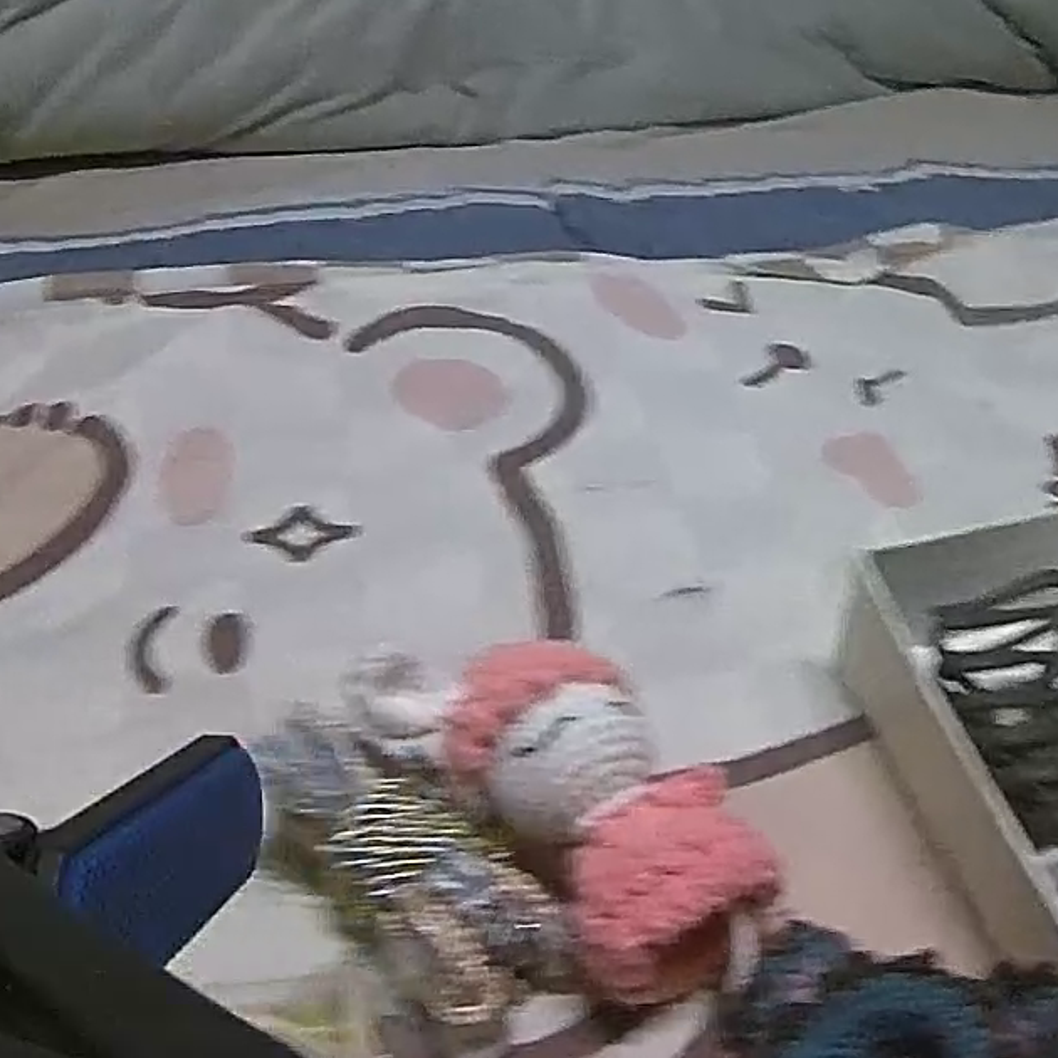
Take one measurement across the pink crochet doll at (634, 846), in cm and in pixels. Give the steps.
Physical size ≈ 10.4 cm
Edges: (502, 646), (721, 976)
Size in pixels = √((721 - 502)² + (976 - 646)²) = 396 px
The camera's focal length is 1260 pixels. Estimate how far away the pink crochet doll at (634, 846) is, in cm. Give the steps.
Distance from the camera = focal length · physical size / size in pixels = 1260 · 10.4 / 396 = 33.1 cm
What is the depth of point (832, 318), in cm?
57.4
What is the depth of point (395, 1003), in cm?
29.6
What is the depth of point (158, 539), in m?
0.412
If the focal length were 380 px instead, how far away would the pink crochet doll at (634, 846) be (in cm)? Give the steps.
Distance from the camera = focal length · physical size / size in pixels = 380 · 10.4 / 396 = 10.0 cm
